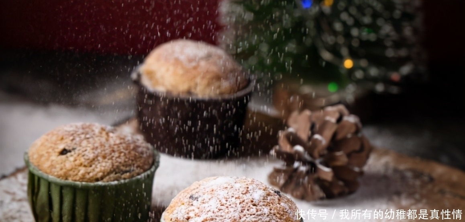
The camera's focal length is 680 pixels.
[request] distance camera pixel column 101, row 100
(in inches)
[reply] 13.7in
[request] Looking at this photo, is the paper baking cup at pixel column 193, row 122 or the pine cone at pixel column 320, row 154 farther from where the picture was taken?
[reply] The pine cone
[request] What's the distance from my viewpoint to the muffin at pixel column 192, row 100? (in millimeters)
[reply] 380mm
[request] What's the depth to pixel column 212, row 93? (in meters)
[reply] 0.383m
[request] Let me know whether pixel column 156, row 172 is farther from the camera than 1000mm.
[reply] No
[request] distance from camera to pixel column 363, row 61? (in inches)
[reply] 22.6in
